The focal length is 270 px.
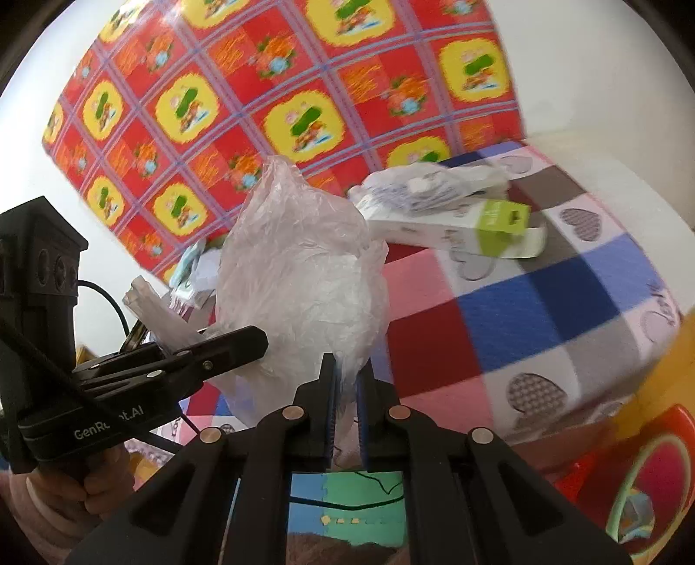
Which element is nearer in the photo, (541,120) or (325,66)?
(325,66)

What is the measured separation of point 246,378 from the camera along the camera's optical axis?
0.488 ft

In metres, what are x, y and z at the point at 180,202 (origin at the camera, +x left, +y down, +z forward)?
(0.329, -0.175, 0.427)

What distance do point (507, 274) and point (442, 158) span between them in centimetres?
27.9

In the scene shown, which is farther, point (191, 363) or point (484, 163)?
point (484, 163)

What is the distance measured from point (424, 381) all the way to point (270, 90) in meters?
0.427

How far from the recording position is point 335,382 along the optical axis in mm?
101

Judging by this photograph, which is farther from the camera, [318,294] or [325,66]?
[325,66]

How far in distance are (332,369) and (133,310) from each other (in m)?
0.105

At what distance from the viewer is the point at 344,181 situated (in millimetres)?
436

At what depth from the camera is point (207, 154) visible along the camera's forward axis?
1.210 ft

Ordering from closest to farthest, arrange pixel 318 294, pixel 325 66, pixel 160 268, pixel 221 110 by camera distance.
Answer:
pixel 318 294
pixel 325 66
pixel 221 110
pixel 160 268

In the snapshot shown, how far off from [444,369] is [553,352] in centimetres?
9.4

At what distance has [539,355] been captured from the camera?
16.6 cm

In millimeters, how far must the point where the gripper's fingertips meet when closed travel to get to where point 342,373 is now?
12

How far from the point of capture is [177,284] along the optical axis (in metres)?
0.495

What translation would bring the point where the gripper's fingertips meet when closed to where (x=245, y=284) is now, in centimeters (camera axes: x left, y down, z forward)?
(6.5, -4.1, 2.8)

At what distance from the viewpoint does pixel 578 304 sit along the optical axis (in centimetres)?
16.8

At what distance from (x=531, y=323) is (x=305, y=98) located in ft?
1.340

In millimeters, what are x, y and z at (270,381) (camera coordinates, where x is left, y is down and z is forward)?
(46, 53, 146)

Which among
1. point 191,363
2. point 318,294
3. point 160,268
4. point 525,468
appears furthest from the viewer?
point 160,268

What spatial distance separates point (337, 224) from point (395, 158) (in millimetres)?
323

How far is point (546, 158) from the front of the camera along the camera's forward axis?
0.285 metres

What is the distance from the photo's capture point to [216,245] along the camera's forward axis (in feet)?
1.672

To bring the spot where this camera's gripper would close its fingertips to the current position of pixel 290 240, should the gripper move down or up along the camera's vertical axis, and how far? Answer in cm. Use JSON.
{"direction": "up", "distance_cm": 6.8}

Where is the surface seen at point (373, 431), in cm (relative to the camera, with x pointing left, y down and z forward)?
(-0.8, 4.2, 7.3)

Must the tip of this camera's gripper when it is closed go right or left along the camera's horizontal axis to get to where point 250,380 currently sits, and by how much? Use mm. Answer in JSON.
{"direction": "left", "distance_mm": 61}
